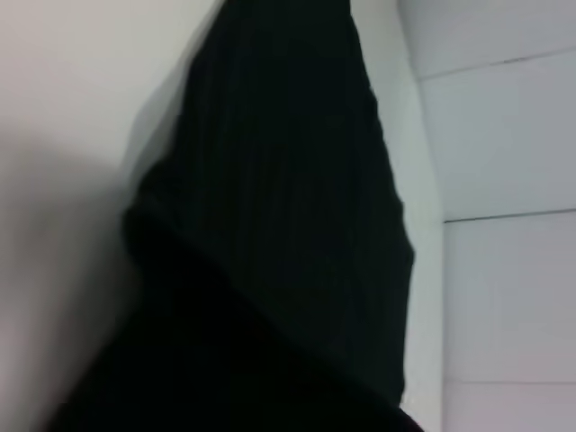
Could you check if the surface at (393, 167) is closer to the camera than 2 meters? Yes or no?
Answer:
Yes
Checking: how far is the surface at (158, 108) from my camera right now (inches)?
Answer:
9.9 inches, roughly.
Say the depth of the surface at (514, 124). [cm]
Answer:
Approximately 102.0 centimeters.
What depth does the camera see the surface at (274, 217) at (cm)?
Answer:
Roughly 35.2 centimeters.
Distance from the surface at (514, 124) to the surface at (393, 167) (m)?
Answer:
Close to 0.407 meters.
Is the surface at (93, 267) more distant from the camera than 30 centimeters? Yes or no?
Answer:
No
